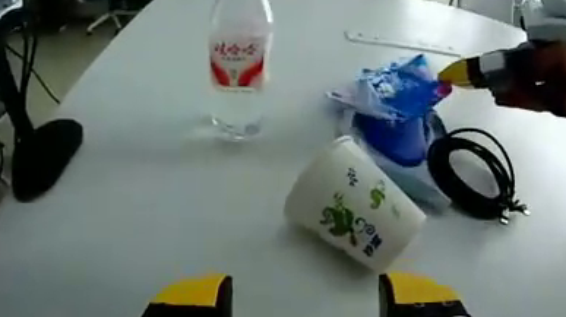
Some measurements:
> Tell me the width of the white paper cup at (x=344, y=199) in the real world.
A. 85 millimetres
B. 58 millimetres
B.
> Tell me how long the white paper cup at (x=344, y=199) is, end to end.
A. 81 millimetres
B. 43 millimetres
A.
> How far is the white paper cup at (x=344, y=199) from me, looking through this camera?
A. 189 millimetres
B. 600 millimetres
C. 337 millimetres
A.
